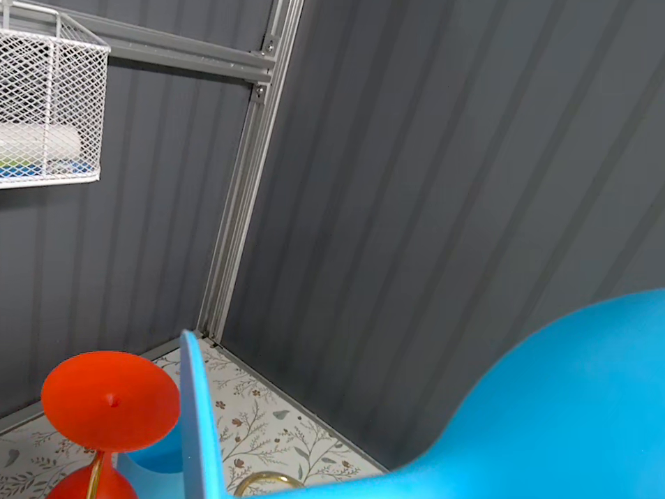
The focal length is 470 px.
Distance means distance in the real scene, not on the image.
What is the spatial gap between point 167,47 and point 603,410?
58.1cm

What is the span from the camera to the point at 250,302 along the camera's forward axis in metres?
0.865

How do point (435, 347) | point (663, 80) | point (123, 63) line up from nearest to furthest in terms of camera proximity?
1. point (123, 63)
2. point (663, 80)
3. point (435, 347)

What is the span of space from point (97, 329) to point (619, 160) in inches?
26.82

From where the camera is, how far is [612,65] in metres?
0.592

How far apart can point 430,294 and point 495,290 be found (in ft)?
0.267

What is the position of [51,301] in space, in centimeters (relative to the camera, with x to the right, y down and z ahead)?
(-36.9, 6.2, 55.0)

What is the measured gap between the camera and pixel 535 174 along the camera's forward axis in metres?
0.635

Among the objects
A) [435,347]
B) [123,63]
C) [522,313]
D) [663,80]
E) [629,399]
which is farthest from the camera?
[435,347]

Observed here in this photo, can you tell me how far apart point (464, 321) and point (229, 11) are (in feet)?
1.670

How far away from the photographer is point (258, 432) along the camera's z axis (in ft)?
2.228

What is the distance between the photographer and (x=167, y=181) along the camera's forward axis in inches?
26.15

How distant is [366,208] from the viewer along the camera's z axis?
734 millimetres

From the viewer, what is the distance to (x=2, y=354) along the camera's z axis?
1.678 feet

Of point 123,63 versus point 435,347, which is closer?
point 123,63

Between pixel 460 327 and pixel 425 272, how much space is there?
85 millimetres

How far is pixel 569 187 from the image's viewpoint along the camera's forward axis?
2.043 feet

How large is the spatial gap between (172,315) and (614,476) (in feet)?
2.591

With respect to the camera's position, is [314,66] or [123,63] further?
[314,66]

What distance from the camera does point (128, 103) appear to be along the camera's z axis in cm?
54.9

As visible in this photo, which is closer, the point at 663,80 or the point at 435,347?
the point at 663,80

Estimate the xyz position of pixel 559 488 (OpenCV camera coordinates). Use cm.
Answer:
(4.2, 4.4, 10.1)

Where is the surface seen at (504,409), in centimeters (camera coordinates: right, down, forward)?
(3.6, 3.3, 11.3)
